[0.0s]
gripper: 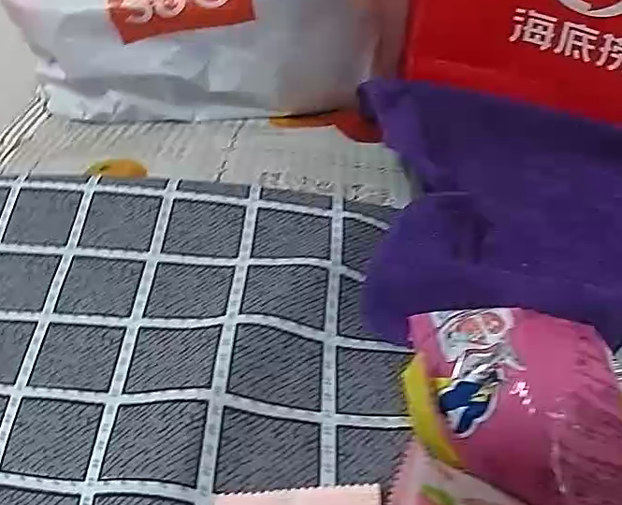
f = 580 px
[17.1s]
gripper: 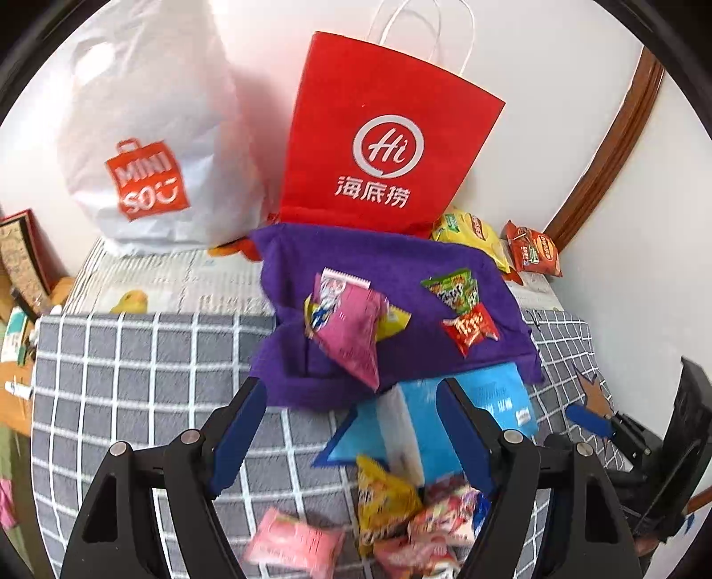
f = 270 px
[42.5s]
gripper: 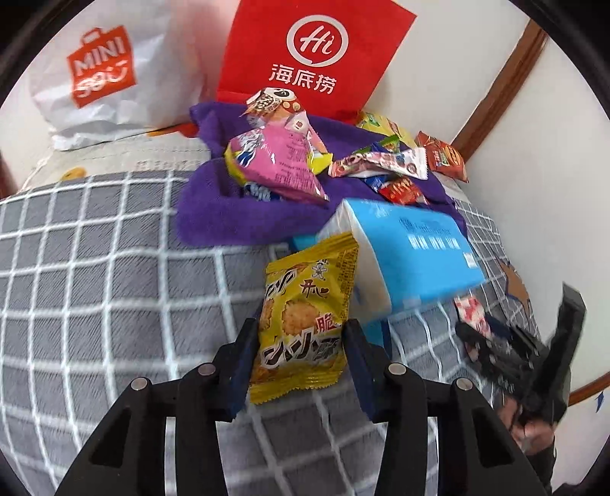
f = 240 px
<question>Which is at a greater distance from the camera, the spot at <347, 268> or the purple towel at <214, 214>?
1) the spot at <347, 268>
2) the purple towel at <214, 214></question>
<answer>2</answer>
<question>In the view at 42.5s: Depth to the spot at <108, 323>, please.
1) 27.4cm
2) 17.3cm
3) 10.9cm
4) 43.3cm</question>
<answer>3</answer>
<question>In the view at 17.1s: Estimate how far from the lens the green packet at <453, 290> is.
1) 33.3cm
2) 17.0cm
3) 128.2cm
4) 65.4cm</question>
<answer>1</answer>
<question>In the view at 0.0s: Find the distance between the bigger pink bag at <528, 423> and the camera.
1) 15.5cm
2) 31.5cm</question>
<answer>1</answer>
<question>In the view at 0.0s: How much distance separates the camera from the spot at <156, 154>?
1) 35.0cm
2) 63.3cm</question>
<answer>1</answer>
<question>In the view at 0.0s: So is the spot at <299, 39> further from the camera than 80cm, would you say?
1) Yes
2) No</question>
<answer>2</answer>
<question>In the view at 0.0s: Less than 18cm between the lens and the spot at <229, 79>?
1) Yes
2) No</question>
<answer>2</answer>
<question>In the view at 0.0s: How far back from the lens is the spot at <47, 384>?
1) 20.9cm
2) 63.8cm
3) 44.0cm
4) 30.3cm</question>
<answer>1</answer>
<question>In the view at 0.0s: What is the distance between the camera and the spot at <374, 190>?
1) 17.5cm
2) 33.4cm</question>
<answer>2</answer>
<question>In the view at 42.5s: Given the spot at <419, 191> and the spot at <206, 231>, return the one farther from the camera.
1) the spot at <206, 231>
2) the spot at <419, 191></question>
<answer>2</answer>
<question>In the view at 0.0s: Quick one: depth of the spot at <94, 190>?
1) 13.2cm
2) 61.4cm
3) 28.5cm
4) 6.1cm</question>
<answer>3</answer>
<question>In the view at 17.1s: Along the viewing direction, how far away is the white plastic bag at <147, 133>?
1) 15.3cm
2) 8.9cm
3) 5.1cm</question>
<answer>1</answer>
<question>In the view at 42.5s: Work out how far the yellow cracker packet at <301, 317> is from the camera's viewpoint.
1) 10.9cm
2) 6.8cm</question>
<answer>1</answer>
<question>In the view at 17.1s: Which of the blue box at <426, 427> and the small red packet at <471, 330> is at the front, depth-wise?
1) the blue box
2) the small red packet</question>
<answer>1</answer>
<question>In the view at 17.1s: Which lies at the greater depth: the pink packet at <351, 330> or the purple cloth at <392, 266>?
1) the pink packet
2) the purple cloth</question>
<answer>2</answer>
